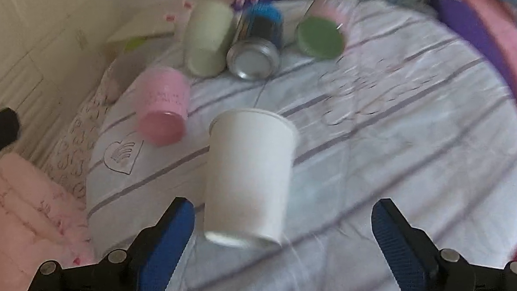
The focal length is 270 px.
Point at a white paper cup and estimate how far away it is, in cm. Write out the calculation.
Position in the image: (249, 175)
Opposite edges: (205, 173), (290, 183)
Apparent size = sqrt((290 - 205)**2 + (183 - 173)**2) = 86 px
Real size ~ 6.2 cm
Depth = focal length * real size / apparent size = 270 * 6.2 / 86 = 19.5 cm
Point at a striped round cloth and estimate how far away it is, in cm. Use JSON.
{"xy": [396, 165], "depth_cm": 21.8}
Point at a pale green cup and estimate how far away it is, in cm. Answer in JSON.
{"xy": [205, 38], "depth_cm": 32.8}
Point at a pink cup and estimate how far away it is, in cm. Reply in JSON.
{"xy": [162, 111], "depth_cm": 25.6}
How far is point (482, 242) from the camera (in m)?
0.15
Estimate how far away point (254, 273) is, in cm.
17.8
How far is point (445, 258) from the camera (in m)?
0.07
